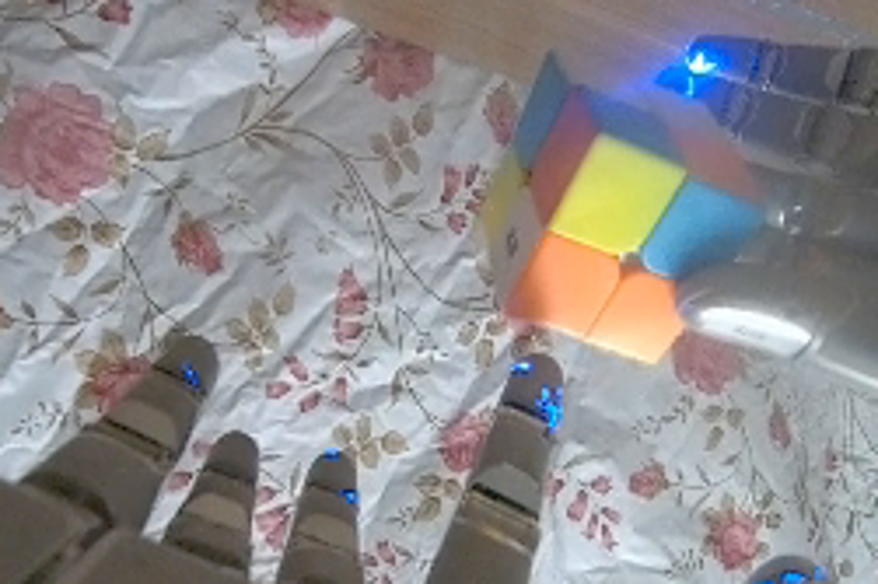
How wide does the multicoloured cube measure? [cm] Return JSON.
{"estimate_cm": 6}
